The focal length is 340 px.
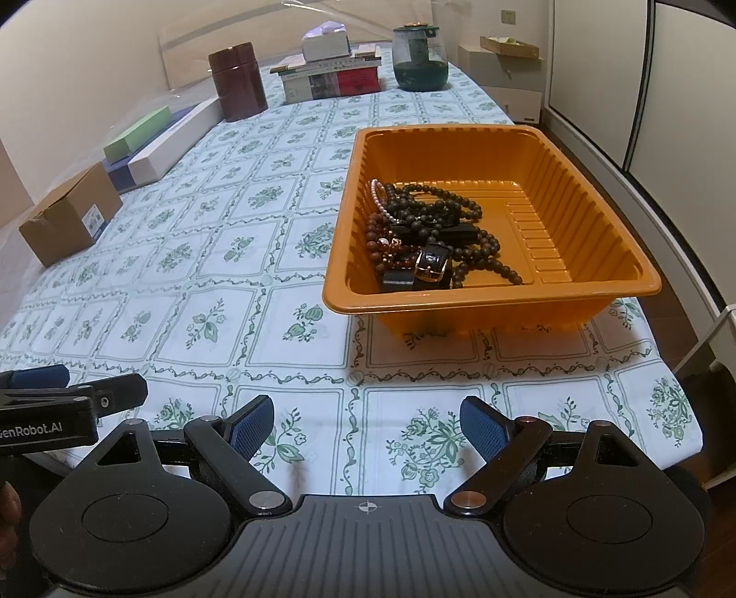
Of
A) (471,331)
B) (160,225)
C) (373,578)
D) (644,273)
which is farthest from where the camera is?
(160,225)

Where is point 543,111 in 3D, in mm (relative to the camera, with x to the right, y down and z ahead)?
(1049, -1230, 1576)

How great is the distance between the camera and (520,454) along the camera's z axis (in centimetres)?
7.1

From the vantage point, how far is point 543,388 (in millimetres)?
192

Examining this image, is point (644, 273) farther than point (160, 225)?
No

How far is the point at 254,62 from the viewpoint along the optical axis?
1.943 ft

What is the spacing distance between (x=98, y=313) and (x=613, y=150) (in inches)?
68.02

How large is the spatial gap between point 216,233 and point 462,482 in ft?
1.106

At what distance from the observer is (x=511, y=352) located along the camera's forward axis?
0.693 feet

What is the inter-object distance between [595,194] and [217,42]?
6.787 ft

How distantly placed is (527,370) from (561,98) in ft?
6.441

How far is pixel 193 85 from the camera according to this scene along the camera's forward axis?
1.447 metres

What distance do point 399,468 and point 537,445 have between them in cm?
11.3

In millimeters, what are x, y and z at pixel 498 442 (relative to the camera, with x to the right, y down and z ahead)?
(40, 38, 94)

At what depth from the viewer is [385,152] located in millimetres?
344

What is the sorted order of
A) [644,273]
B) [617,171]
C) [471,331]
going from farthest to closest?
[617,171], [471,331], [644,273]

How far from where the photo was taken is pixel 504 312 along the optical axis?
0.625ft

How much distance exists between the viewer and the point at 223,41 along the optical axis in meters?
1.311

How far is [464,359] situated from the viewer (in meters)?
0.213

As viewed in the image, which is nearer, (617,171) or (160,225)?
(160,225)

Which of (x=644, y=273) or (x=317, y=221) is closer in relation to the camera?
(x=644, y=273)

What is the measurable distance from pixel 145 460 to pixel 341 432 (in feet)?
0.455

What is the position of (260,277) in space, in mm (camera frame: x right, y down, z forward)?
(-94, -35, 292)
